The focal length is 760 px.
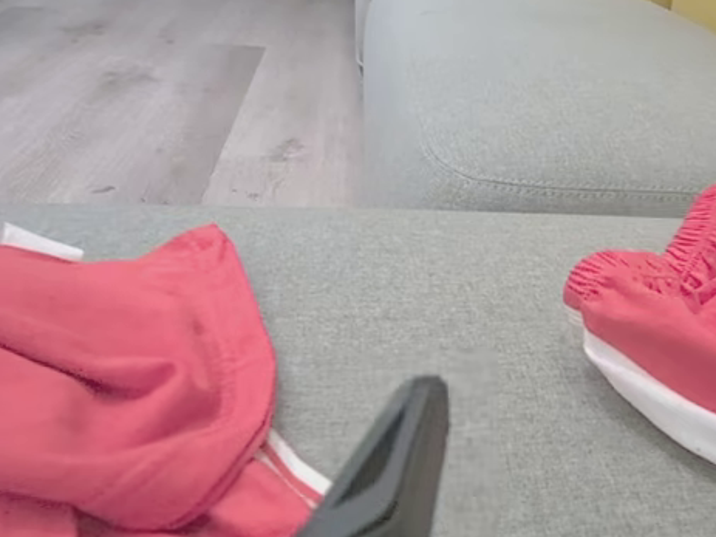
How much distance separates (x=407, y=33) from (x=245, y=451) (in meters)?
0.870

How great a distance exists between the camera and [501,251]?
0.365m

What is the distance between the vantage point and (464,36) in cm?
90.1

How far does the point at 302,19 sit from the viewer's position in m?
2.687

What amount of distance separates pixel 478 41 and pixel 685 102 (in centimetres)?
26.8

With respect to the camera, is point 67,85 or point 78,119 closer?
point 78,119

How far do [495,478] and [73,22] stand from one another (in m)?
2.498

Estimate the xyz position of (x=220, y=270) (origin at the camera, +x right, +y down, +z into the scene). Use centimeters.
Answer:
(-5.0, 0.1, 32.0)

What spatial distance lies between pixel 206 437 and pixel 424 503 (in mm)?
134

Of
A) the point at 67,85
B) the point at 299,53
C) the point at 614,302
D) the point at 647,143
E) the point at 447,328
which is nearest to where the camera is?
the point at 614,302

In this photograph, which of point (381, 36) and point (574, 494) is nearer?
point (574, 494)

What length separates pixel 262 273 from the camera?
341 mm

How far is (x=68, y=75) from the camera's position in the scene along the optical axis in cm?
198.9

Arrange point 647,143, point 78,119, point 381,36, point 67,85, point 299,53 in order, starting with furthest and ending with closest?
point 299,53
point 67,85
point 78,119
point 381,36
point 647,143

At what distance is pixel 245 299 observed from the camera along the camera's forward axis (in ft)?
0.991

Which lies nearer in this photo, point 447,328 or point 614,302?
point 614,302

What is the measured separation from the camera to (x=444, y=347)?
10.96 inches

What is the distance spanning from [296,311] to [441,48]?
24.84 inches

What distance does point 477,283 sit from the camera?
0.325 m

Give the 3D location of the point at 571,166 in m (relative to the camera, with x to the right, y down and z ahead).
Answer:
(0.164, -0.082, 0.585)

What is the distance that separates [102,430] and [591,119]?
1.721ft

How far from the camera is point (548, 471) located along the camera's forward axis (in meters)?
0.216

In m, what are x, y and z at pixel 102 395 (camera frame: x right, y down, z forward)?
(-0.068, 0.036, 0.236)
